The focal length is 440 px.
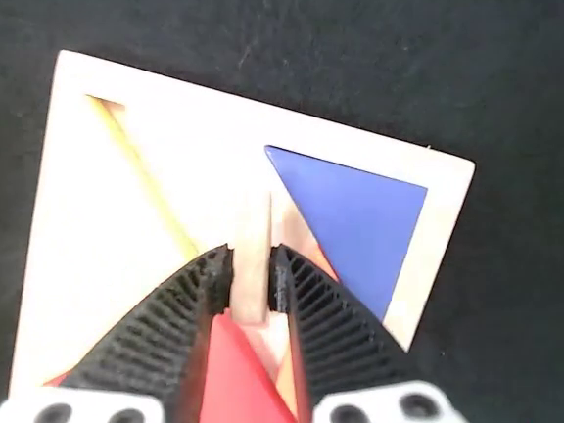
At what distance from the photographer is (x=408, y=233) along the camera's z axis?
0.451ft

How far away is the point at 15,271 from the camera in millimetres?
152

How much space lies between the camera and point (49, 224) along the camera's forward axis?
14.4cm

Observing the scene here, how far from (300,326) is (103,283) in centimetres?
8.0

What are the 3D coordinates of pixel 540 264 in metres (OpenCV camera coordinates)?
(0.080, 0.016, 0.139)

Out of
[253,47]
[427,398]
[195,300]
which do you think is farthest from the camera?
[253,47]

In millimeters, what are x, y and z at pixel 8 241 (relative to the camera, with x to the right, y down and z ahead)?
(-92, 10, 150)

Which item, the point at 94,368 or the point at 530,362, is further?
the point at 530,362

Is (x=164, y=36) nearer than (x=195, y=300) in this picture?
No

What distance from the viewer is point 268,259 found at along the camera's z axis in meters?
0.12

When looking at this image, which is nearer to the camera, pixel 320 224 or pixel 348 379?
pixel 348 379

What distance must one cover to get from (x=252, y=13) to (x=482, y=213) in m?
0.09

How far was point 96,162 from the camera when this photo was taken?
0.14m

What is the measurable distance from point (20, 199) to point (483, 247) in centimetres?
15.0

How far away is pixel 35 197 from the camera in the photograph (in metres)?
0.15

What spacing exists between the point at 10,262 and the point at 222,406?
0.09 m

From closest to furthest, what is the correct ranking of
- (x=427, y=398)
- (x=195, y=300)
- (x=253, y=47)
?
1. (x=427, y=398)
2. (x=195, y=300)
3. (x=253, y=47)

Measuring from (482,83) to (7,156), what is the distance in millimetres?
149

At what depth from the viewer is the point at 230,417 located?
15.0 centimetres

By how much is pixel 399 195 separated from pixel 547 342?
69 mm

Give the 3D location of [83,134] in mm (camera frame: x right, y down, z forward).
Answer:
(-61, -24, 137)

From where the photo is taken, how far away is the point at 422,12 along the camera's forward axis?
12.5cm

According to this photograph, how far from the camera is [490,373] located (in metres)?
0.15
